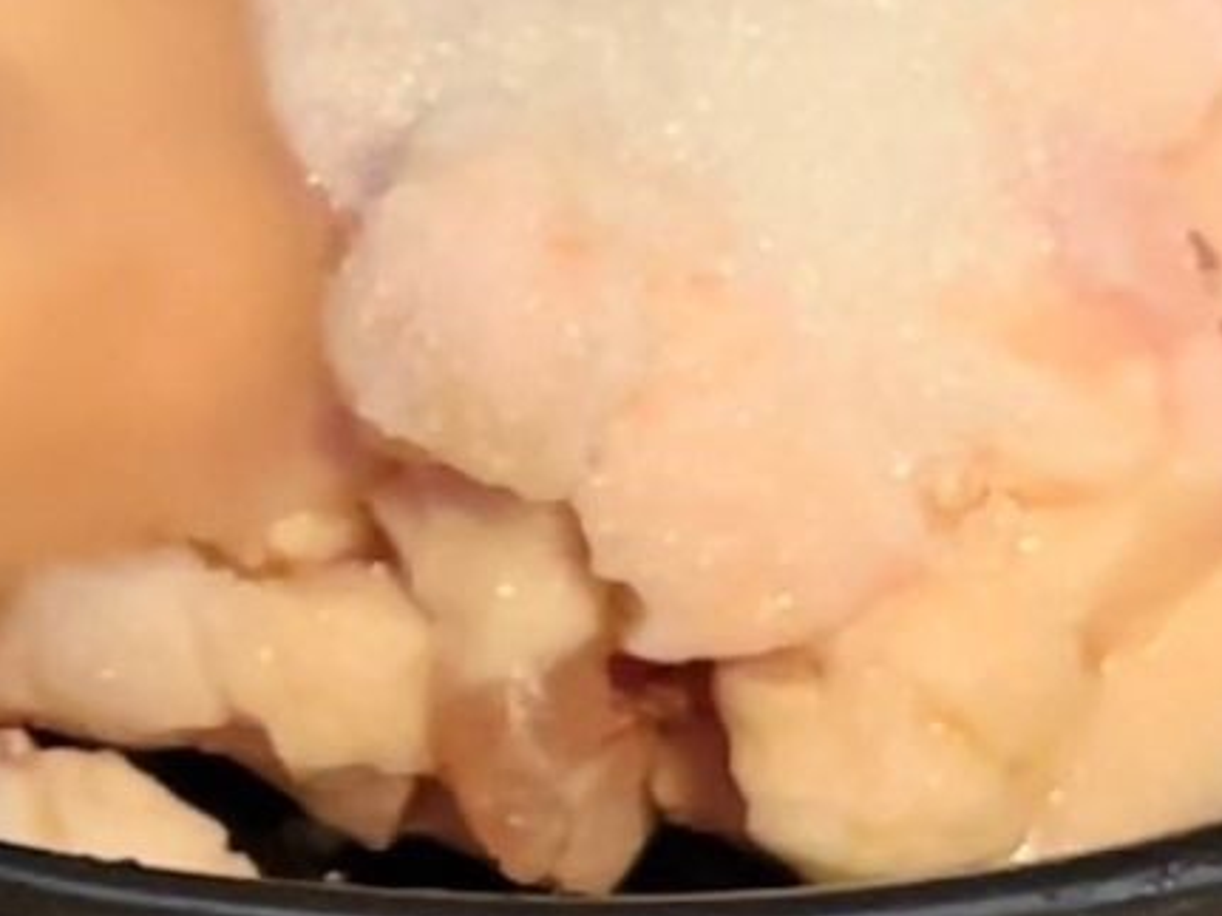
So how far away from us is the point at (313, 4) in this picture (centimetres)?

47.1 cm.

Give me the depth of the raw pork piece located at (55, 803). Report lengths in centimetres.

44.8 cm.

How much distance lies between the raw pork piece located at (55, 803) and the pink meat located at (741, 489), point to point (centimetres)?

6.1 cm.

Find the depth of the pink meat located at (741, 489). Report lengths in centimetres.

43.6 cm.

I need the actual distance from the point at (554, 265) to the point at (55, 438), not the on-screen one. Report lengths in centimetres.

15.8 cm.

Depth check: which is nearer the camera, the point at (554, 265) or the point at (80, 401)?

The point at (80, 401).

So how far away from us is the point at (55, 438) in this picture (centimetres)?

28.4 cm.

